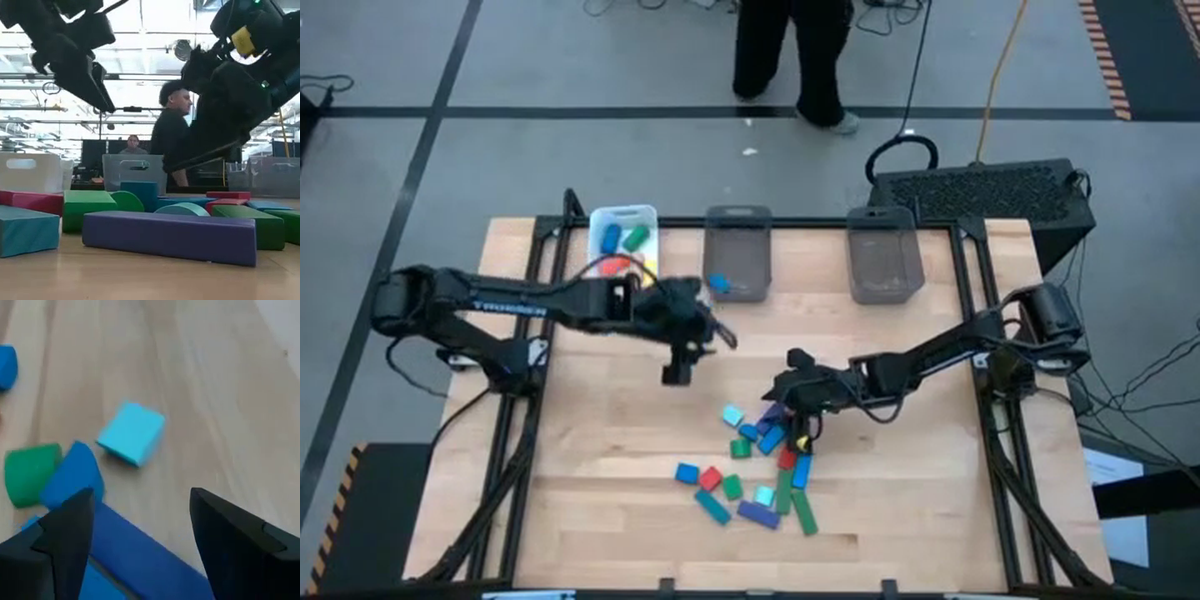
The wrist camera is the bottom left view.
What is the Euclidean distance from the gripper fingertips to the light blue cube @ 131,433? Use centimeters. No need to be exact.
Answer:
6 cm
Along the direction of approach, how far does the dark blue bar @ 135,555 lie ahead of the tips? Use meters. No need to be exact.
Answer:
0.01 m
